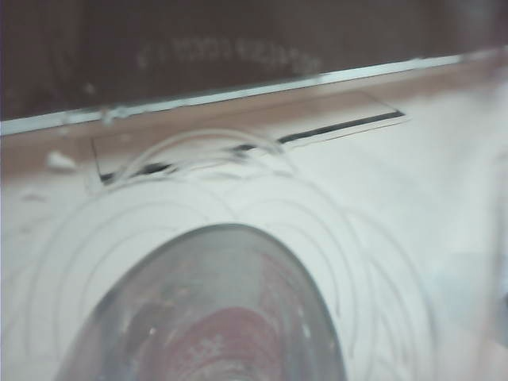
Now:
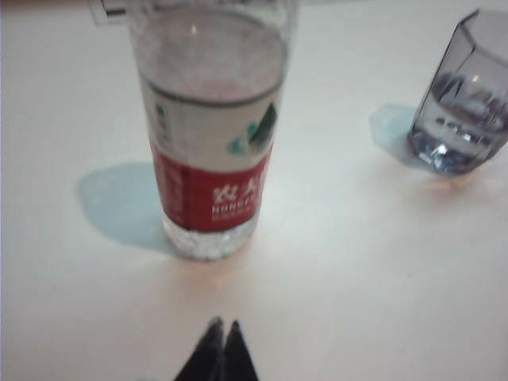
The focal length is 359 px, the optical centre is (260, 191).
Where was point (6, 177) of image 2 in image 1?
out of view
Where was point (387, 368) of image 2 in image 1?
out of view
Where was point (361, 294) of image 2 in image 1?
out of view
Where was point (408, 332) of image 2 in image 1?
out of view
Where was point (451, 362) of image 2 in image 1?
out of view
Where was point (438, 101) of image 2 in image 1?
out of view
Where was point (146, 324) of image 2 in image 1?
out of view
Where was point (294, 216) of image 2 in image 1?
out of view
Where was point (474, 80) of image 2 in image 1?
out of view
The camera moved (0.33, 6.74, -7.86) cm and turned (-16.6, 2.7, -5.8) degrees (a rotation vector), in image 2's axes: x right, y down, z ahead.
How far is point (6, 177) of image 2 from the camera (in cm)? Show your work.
Match in image 1: out of view, so can't triangulate
Estimated depth: about 25.6 cm
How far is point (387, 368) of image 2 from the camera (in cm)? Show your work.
Match in image 1: out of view, so can't triangulate
Estimated depth: about 21.1 cm
